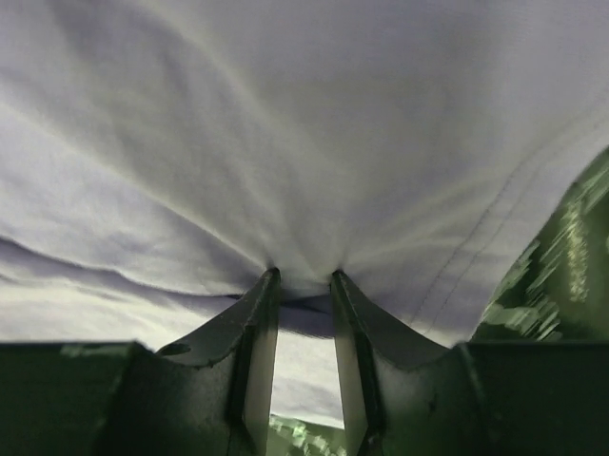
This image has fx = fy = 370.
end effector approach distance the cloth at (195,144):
14 millimetres
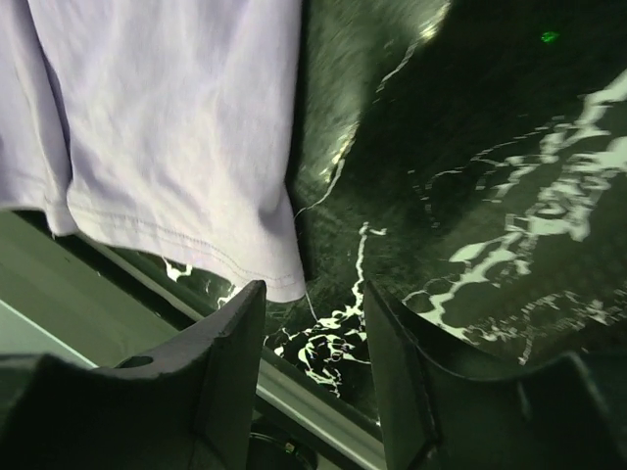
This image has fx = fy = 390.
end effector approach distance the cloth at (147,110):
77 millimetres
